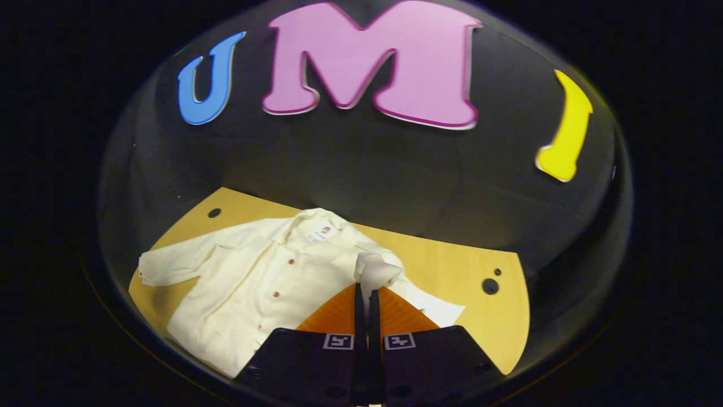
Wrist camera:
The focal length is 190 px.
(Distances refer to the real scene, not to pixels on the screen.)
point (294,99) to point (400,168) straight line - 22.8 cm.
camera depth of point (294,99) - 22.7 cm.
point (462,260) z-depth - 37.8 cm.
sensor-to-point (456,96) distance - 17.9 cm.
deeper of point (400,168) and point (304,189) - Point (304,189).
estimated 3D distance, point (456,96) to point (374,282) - 27.5 cm.
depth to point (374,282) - 13.3 cm.
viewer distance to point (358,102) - 22.1 cm.
